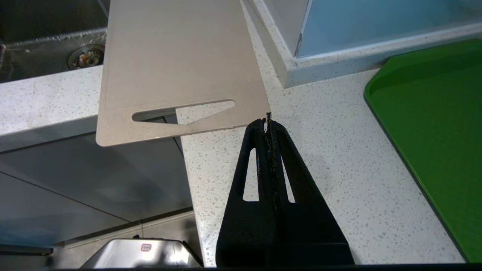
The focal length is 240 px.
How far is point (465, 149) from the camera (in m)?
0.324
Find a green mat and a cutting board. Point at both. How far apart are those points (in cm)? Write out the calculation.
Green mat: at (433, 124), depth ≈ 34.3 cm
Cutting board: at (176, 60), depth ≈ 39.0 cm
Difference across the image ≈ 39.4 cm
Depth difference = 39.0 - 34.3 = 4.7 cm
Straight-line distance = √(difference across the image² + depth difference²) = √(39.4² + 4.7²) = 39.7 cm
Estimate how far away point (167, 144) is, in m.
0.513
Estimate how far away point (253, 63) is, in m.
0.389
